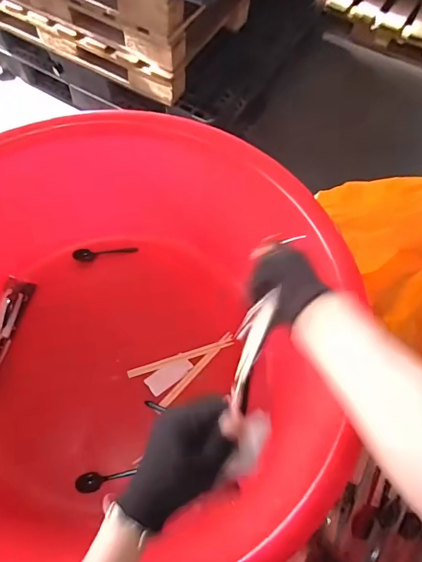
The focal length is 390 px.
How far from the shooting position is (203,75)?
69.61 inches

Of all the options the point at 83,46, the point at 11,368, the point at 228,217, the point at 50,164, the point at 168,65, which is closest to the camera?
the point at 11,368

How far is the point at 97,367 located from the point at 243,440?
0.495 meters

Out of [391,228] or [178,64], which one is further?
[178,64]

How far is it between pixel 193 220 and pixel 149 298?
0.188 metres

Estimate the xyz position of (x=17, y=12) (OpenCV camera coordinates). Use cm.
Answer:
(-81.2, -109.8, 169.0)

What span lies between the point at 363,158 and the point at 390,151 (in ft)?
0.512

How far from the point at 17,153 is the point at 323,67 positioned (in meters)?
2.230

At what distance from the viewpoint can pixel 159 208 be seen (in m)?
0.827

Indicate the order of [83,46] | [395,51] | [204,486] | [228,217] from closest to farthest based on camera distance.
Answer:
[204,486]
[228,217]
[83,46]
[395,51]

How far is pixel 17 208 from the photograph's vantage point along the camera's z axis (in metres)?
0.698

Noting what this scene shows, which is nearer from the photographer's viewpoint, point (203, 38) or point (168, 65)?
point (168, 65)

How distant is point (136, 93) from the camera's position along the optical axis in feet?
5.561

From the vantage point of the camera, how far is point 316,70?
2.469 m

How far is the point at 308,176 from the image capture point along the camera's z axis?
274.7 cm

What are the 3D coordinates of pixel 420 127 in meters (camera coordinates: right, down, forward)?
(1.084, -0.787, 2.282)

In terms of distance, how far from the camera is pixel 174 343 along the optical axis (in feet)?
2.703

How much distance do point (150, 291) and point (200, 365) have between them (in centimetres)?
23.0

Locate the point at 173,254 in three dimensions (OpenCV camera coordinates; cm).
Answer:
(-8.5, -5.1, 84.3)

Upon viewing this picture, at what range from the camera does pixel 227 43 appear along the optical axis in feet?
5.902

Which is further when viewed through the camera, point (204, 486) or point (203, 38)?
point (203, 38)

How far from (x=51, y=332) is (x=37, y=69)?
1.736 m

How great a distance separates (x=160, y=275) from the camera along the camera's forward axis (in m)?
0.835
